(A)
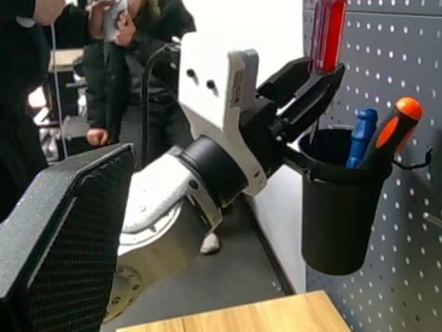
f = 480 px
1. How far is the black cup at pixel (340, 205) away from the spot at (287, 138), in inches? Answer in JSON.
{"answer_in": 3.6}
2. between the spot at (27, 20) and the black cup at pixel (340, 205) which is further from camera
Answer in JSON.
{"answer": "spot at (27, 20)"}
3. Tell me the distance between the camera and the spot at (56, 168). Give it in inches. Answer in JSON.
{"answer_in": 3.4}
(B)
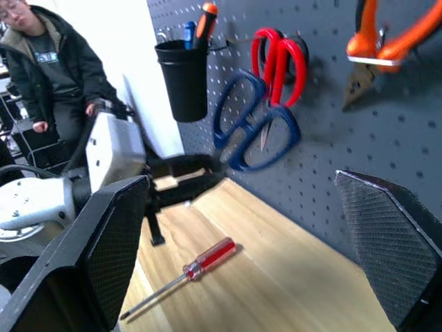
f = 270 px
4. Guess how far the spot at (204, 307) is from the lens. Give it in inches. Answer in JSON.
{"answer_in": 13.4}
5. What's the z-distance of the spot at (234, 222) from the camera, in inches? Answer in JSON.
{"answer_in": 18.3}
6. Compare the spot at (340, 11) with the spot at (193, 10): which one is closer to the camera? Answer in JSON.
{"answer": "spot at (340, 11)"}
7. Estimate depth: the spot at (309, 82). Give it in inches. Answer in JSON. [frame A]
{"answer_in": 13.9}
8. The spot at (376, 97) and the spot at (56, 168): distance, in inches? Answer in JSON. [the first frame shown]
{"answer_in": 17.1}
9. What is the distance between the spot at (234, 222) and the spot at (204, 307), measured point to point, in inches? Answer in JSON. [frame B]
{"answer_in": 6.1}
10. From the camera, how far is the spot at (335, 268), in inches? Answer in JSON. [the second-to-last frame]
{"answer_in": 17.2}
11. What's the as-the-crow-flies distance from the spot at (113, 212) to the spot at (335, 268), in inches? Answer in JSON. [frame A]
{"answer_in": 14.8}
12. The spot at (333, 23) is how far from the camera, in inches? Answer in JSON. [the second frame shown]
{"answer_in": 10.1}
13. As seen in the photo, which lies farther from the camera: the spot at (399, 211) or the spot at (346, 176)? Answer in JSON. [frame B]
{"answer": "spot at (346, 176)"}
